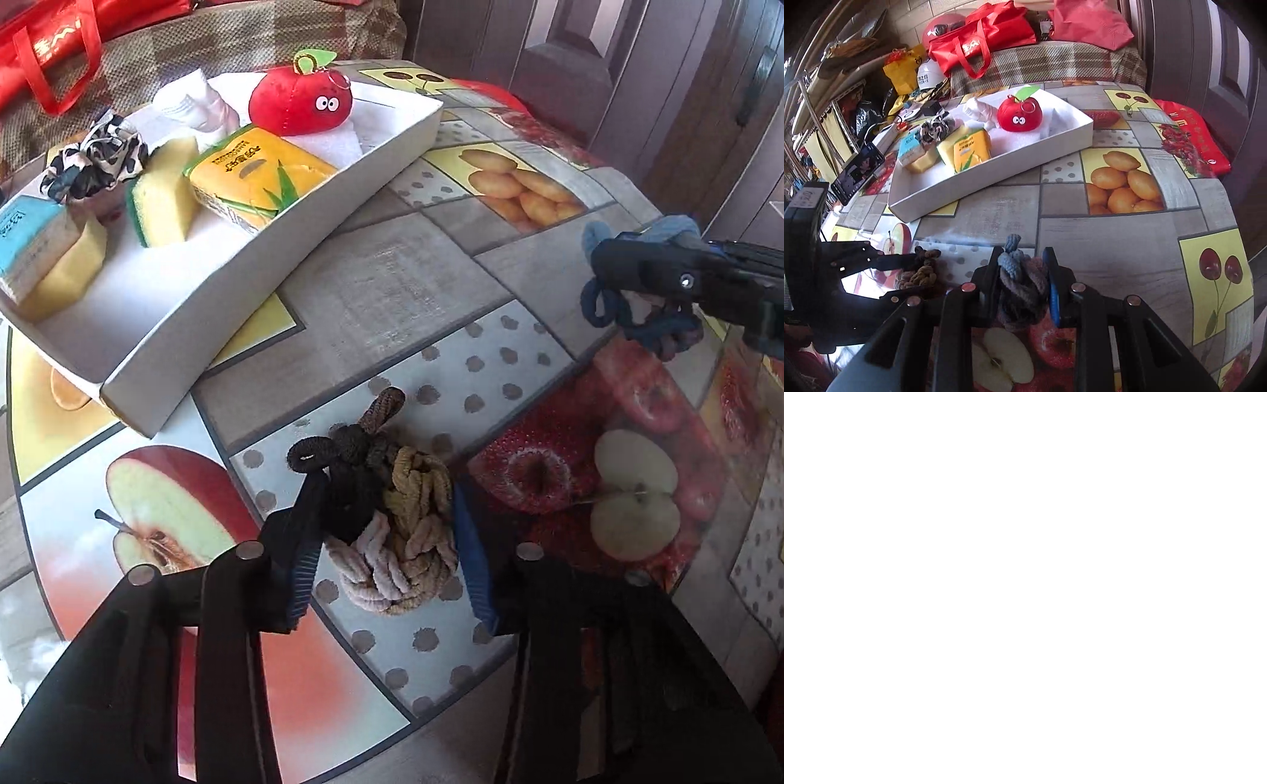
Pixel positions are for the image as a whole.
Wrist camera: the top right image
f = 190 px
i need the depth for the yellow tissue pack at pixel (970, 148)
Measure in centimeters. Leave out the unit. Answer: 23.4
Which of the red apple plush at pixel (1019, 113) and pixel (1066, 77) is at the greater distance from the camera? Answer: pixel (1066, 77)
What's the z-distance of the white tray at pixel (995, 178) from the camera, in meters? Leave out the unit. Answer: 0.235
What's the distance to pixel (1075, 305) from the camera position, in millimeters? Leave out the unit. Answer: 69
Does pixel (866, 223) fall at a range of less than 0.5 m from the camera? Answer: yep
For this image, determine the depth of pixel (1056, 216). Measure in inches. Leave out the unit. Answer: 7.9
